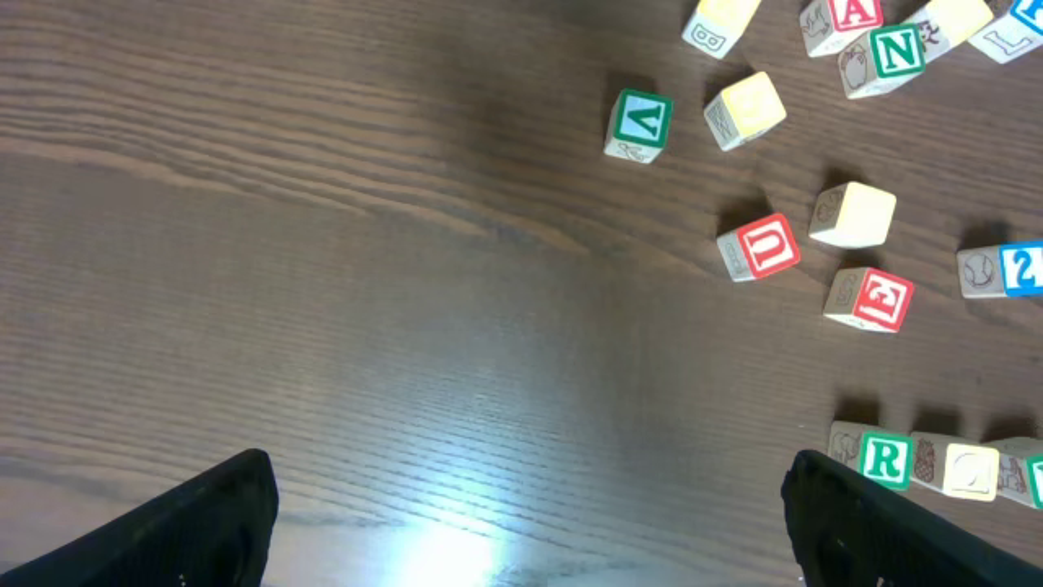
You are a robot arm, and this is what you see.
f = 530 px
is the yellow block at column 752, row 98 thinner than 1.7 cm across
No.
distance from camera to the yellow block at column 752, row 98? Roughly is fine.
Roughly 30 cm from the viewpoint.
